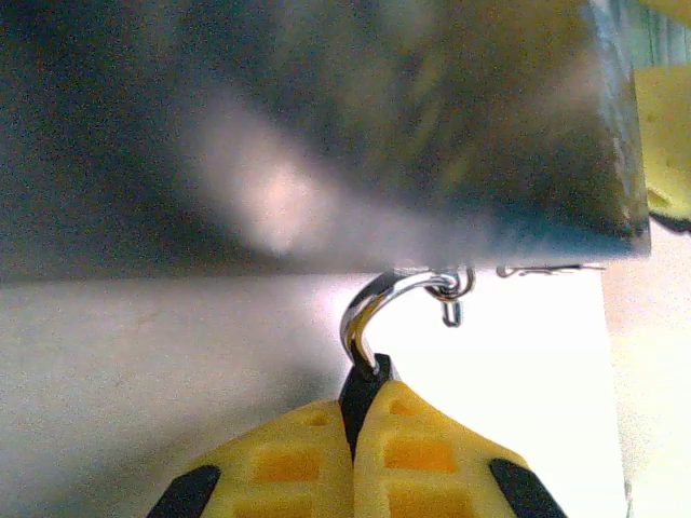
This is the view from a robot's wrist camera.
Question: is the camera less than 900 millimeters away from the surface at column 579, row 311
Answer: Yep.

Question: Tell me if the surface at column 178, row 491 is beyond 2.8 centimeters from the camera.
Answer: Yep.

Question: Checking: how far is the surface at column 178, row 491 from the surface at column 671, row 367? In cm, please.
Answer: ~65.3 centimeters.

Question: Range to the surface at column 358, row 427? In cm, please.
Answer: ~7.6 centimeters.

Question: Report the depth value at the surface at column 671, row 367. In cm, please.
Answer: ~53.3 centimeters.

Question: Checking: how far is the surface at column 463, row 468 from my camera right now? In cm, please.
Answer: ~6.2 centimeters.

